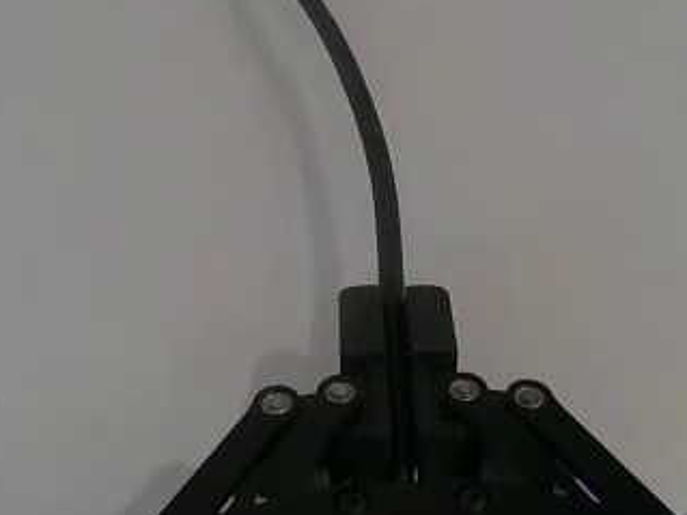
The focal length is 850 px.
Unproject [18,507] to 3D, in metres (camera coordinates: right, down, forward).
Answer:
(-0.068, 0.052, 0.182)

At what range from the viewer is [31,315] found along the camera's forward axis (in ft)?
0.667

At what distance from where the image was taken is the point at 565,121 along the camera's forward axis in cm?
22.3

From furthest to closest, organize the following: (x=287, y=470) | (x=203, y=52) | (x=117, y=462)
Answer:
(x=203, y=52)
(x=117, y=462)
(x=287, y=470)

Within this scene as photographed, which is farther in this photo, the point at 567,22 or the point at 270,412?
the point at 567,22

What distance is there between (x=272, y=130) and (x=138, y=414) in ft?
0.267

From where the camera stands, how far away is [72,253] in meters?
0.210

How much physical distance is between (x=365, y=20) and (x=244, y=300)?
0.089 meters

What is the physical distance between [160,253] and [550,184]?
99mm

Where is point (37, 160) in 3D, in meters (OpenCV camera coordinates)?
(-0.080, -0.025, 0.222)

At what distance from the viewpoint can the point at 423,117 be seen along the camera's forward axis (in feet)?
0.728

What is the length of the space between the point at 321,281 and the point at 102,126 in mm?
75

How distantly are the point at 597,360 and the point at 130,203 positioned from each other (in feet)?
0.395

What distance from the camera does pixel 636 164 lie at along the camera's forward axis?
21.7cm

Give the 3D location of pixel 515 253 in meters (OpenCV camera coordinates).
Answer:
(0.042, -0.001, 0.205)

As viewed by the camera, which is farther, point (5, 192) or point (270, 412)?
point (5, 192)

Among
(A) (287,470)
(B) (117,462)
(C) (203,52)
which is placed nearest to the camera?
(A) (287,470)

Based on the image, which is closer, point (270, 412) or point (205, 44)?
point (270, 412)

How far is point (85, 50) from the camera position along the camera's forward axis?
236 millimetres

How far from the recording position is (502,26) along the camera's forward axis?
237mm

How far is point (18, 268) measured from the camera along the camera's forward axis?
20.9 cm

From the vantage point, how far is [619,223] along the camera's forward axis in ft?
0.688

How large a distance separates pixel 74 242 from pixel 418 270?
0.085m
